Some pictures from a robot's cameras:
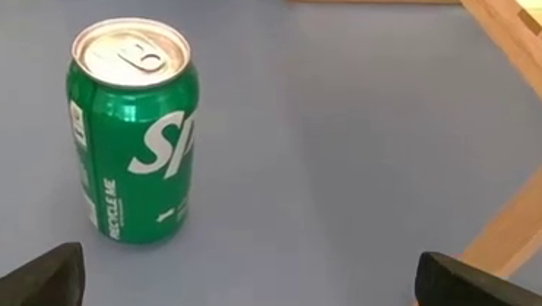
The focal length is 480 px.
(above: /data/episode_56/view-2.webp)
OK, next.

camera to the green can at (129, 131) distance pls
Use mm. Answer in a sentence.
As far as I can tell, the green can at (129, 131) is 213 mm from the camera.

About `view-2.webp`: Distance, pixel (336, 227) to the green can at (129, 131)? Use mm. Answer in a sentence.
The distance from pixel (336, 227) to the green can at (129, 131) is 168 mm.

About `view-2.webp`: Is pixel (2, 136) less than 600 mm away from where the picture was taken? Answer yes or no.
Yes

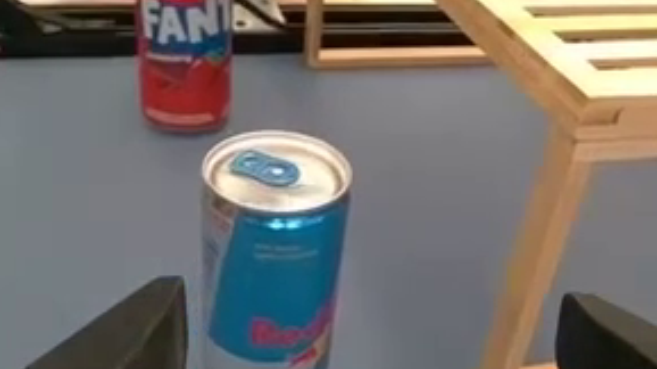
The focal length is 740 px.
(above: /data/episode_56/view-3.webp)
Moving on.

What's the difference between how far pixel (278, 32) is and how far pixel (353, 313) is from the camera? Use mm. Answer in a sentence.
Pixel (278, 32) is more remote from the camera than pixel (353, 313) by 264 mm.

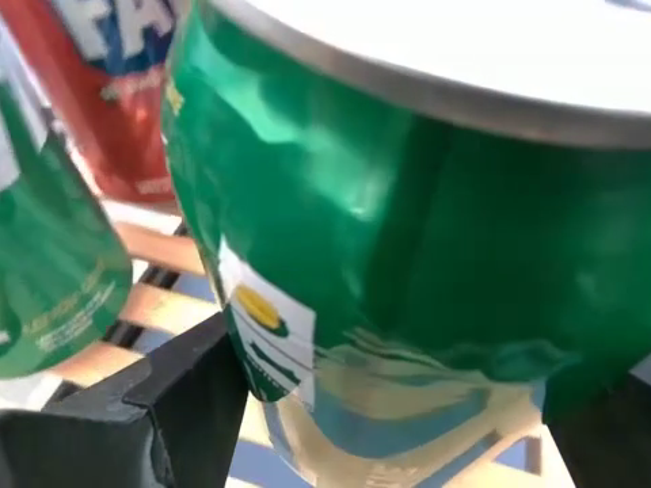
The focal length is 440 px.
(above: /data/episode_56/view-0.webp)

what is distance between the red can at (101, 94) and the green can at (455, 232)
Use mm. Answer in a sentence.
Measured in 3D, the distance from the red can at (101, 94) to the green can at (455, 232) is 152 mm.

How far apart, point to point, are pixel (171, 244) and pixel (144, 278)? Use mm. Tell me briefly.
From pixel (171, 244) to pixel (144, 278) it is 17 mm.

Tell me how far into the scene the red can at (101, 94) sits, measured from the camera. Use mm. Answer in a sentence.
Relative to the camera, the red can at (101, 94) sits at a depth of 158 mm.

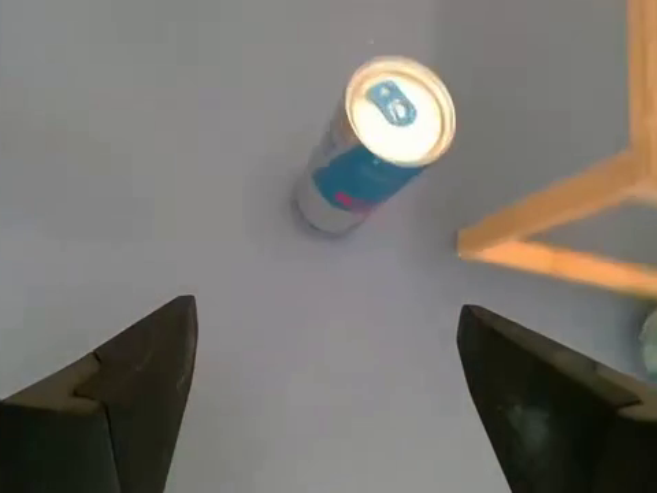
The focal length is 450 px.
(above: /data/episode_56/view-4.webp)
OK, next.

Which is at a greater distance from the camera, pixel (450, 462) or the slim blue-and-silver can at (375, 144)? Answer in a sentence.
Of pixel (450, 462) and the slim blue-and-silver can at (375, 144), the more remote from the camera is pixel (450, 462).

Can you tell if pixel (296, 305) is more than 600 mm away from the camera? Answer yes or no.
No

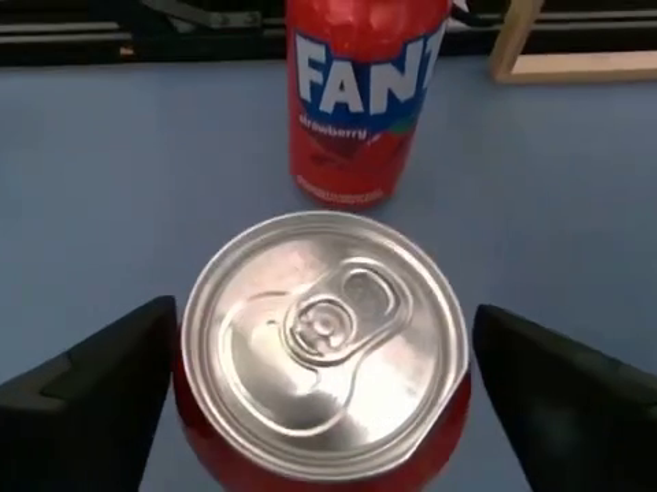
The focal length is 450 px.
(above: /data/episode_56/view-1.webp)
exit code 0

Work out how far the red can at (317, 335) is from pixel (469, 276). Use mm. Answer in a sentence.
Going straight from the red can at (317, 335) to pixel (469, 276) covers 164 mm.

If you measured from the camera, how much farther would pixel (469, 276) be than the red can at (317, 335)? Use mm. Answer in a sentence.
The depth of pixel (469, 276) exceeds that of the red can at (317, 335) by 146 mm.

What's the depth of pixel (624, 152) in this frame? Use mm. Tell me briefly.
Looking through the camera, pixel (624, 152) is about 289 mm away.

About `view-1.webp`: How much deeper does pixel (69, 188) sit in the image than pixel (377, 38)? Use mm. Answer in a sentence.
Along the depth axis, pixel (69, 188) lies beyond pixel (377, 38) by 86 mm.

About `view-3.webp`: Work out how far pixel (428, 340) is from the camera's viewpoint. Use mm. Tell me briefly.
From the lens, pixel (428, 340) is about 382 mm away.

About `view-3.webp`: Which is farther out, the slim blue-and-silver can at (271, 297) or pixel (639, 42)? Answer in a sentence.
Comparing how far the slim blue-and-silver can at (271, 297) and pixel (639, 42) are from the camera, the farther is pixel (639, 42).

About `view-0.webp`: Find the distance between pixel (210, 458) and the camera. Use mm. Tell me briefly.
In camera coordinates, pixel (210, 458) has a depth of 79 mm.

